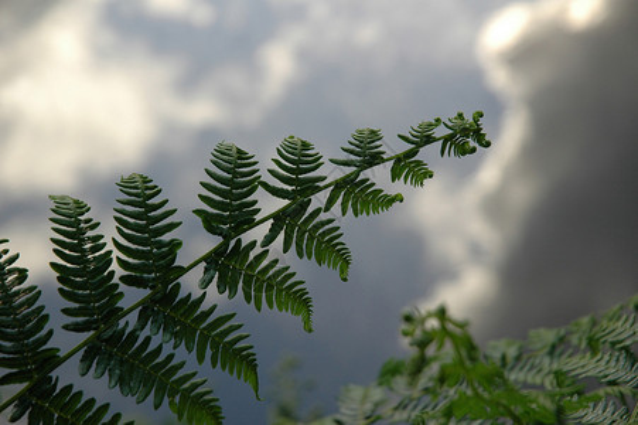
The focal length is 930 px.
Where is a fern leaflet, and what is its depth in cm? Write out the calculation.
Position in the image: (82, 267)
Edges: (65, 196), (96, 327)
Span in pixels = sqrt((96 - 65)^2 + (327 - 196)^2) = 135 px
Actual span ≈ 8.0 cm
Distance = focal length * actual span / span in pixels = 930 * 8.0 / 135 = 55.1 cm
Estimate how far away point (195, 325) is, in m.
0.561
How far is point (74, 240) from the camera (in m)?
0.552
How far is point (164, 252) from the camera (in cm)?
56.0
